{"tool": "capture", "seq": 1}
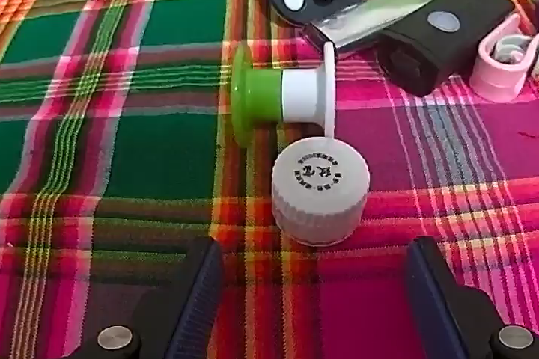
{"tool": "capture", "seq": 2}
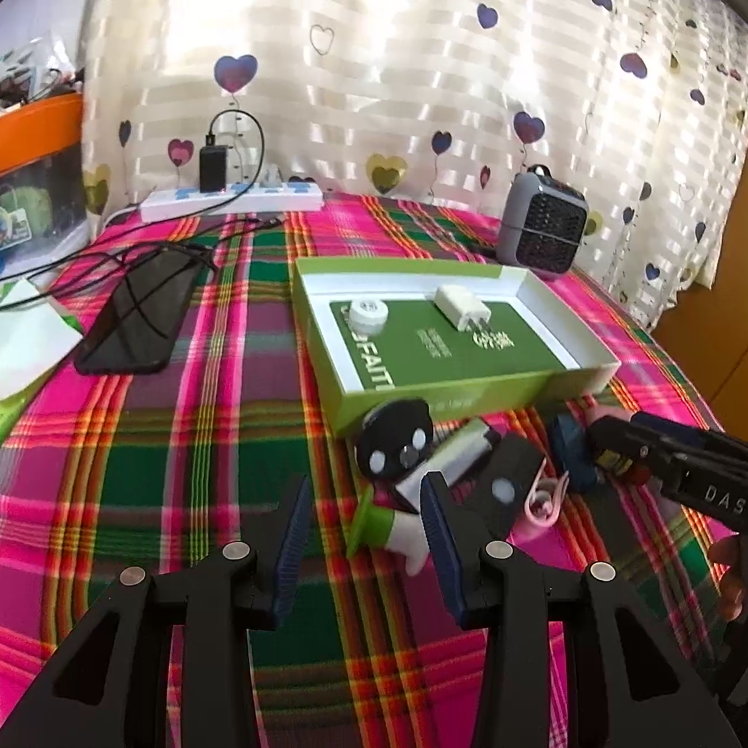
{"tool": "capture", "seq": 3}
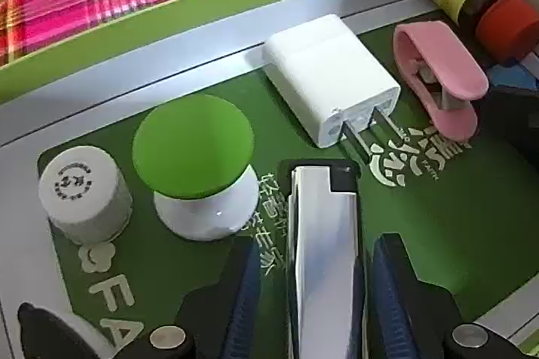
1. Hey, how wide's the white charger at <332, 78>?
Looks like 3.4 cm.
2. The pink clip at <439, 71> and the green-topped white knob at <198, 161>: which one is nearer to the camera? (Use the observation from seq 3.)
The green-topped white knob, by the look of it.
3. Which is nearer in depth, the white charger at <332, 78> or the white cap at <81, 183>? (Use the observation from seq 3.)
The white cap is closest.
